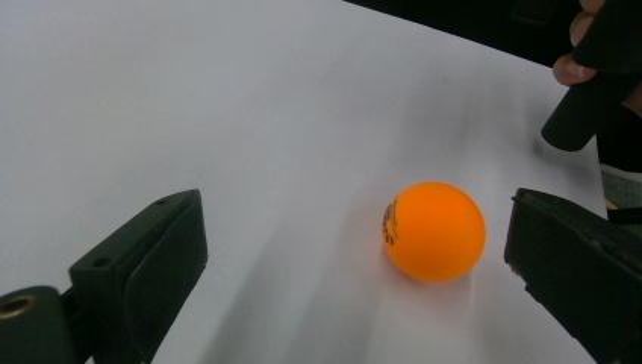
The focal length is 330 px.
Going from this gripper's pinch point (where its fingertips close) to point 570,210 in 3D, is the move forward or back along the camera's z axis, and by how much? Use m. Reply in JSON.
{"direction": "back", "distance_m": 0.043}

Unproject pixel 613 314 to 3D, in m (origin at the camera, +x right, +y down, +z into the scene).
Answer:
(0.051, 0.023, 0.057)

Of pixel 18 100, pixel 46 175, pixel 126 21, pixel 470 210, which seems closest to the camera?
pixel 470 210

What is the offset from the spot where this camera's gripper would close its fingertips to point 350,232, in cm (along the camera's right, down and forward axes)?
(0.4, 1.6, 4.0)

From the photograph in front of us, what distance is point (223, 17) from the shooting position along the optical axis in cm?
27.1

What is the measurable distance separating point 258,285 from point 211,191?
53 millimetres

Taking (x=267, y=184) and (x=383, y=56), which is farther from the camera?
(x=383, y=56)

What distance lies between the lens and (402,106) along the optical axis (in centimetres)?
22.4

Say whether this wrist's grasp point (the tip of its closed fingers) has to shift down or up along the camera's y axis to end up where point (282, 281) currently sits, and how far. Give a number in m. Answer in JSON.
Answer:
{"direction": "down", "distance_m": 0.033}

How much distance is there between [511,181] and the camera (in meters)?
0.193

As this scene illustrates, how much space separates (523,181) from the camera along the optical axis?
194 mm

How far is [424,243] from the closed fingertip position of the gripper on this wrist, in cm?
3.2

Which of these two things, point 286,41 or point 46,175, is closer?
point 46,175

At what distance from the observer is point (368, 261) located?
14.6 cm

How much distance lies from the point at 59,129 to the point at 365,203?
6.42 inches

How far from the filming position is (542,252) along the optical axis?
72 millimetres

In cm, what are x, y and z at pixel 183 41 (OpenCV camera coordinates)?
(-10.1, -10.3, 23.9)

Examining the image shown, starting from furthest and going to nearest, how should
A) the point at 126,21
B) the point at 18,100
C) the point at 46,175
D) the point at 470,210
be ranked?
the point at 126,21, the point at 18,100, the point at 46,175, the point at 470,210

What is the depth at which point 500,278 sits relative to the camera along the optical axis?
150 mm

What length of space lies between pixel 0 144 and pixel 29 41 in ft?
0.327

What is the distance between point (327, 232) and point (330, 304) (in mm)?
33

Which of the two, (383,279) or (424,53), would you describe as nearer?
(383,279)

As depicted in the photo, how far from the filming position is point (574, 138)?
189mm

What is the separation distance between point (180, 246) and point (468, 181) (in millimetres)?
162

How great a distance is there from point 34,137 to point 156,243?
151mm

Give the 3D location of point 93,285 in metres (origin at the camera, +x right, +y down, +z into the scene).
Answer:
(-0.039, 0.018, 0.055)

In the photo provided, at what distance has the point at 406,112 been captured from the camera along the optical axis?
22.1 cm
